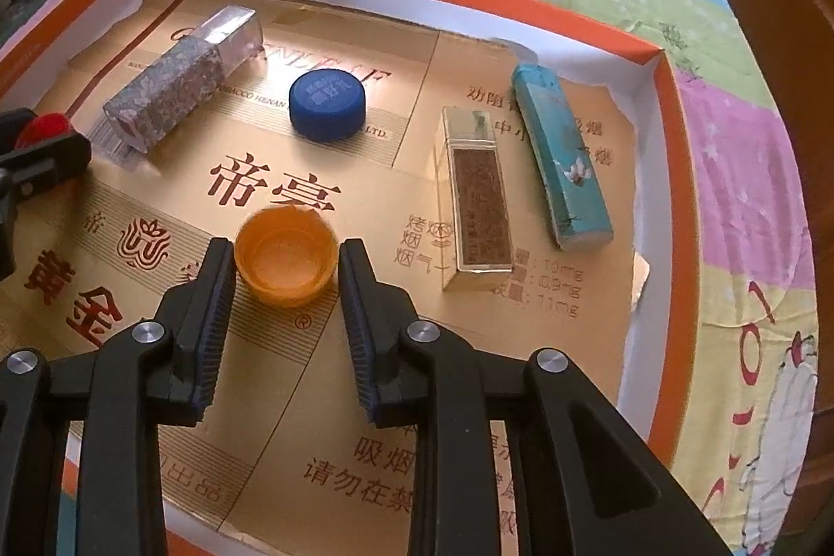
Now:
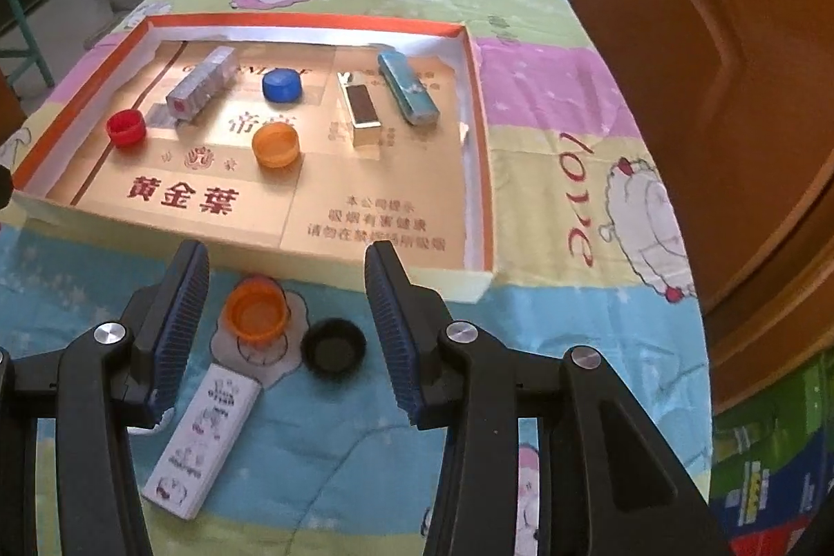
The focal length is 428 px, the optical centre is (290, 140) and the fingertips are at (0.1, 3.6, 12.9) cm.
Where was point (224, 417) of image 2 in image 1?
out of view
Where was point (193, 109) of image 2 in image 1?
[155, 131]
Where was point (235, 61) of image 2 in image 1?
[255, 35]
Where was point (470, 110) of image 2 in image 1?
[661, 230]
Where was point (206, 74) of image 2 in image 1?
[190, 62]
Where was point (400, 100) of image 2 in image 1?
[548, 186]
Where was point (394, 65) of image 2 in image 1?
[541, 100]
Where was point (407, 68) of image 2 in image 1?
[561, 111]
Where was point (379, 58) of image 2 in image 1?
[516, 74]
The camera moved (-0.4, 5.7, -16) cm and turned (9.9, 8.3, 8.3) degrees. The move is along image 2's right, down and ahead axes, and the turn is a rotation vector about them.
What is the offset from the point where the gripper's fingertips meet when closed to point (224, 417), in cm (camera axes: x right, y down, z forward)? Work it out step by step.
Same point in image 1: out of view, so can't triangulate
Depth by eye ≈ 15.8 cm
Right of the camera ≈ -2.9 cm
Down from the camera ≈ 12.2 cm
From the fingertips = (right, down, depth) - fingertips = (-2.9, 12.2, 15.8) - (0.1, 3.6, 12.9) = (-3.0, 8.6, 2.9) cm
Between the fingers? no
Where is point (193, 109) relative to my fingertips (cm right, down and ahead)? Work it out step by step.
Same point in image 1: (155, 131)
Lens distortion: small
Without the rotation = (155, 131) rotated by (-9.9, -8.3, -8.3) degrees = (86, 233)
Shift in y = 233 - 109 = 124 px
Pixels from centre = 233 - 140 = 93 px
Depth = (focal length · move down - pixels from centre · move ahead) / shift = (428 · 5.7 - 93 · (-16)) / 124 = (2439.6 - (-1488)) / 124 = 3927.6 / 124 = 31.7 cm
Right of the camera = (x - centre x) · depth / focal length = (193 - 290) · 31.7 / 428 = -7.2 cm
Down from the camera = (y - centre y) · depth / focal length = (109 - 140) · 31.7 / 428 = -2.3 cm
From the fingertips = (right, down, depth) - fingertips = (-7.2, -2.3, 31.7) - (0.1, 3.6, 12.9) = (-7.3, -5.9, 18.8) cm
Between the fingers? no
